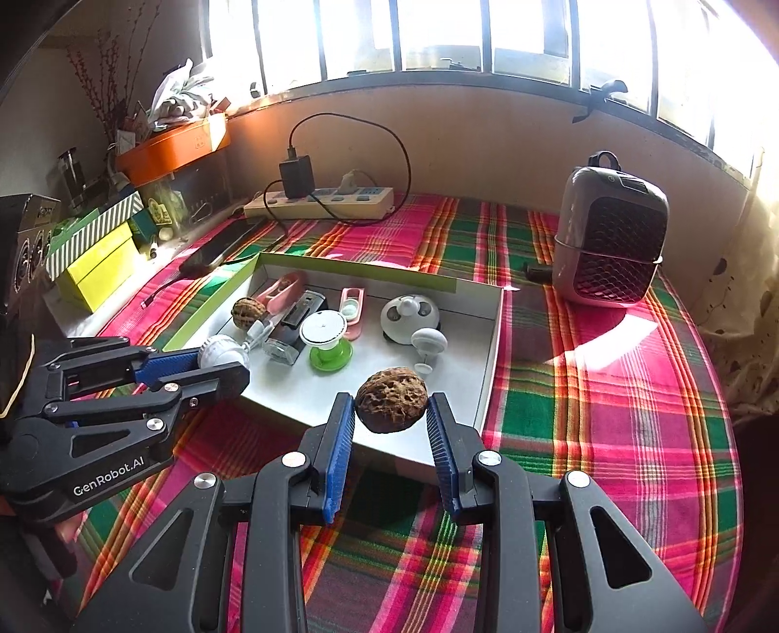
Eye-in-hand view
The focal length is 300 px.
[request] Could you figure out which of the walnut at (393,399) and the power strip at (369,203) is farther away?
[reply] the power strip
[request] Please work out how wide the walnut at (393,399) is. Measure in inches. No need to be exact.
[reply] 1 inch
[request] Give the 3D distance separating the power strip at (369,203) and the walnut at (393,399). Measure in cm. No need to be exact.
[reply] 35 centimeters
